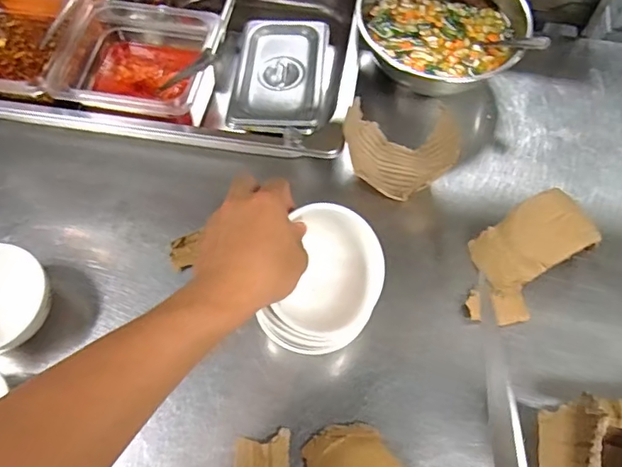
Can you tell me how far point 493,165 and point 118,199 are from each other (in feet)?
1.515

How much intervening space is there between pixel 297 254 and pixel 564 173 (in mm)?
403

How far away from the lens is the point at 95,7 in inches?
24.42

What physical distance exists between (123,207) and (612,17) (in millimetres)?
774

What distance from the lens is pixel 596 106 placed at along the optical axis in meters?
0.672

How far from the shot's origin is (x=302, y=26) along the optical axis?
25.25 inches

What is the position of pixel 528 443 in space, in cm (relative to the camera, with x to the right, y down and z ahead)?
(20.0, 19.3, 46.4)

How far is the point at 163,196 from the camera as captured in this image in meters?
0.614

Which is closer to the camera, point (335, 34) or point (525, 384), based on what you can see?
point (525, 384)

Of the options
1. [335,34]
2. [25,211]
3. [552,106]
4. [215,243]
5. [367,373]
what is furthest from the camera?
[335,34]

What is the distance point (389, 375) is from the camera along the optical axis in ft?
1.677

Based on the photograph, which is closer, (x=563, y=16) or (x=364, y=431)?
(x=364, y=431)

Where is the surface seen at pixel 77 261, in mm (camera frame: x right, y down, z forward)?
(-259, 31, 558)

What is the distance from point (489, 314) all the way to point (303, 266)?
0.796ft

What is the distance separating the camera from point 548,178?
0.613 meters

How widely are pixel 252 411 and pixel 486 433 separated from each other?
0.228m

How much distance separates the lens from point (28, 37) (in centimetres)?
63.8

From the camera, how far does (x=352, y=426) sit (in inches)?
19.01

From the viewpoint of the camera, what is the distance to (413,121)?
28.11 inches

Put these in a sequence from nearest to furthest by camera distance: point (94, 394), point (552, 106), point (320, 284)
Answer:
point (94, 394) < point (320, 284) < point (552, 106)

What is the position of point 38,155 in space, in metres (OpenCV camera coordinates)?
(-0.347, -0.099, 0.640)

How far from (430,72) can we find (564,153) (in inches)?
7.74

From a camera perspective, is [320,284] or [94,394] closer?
[94,394]
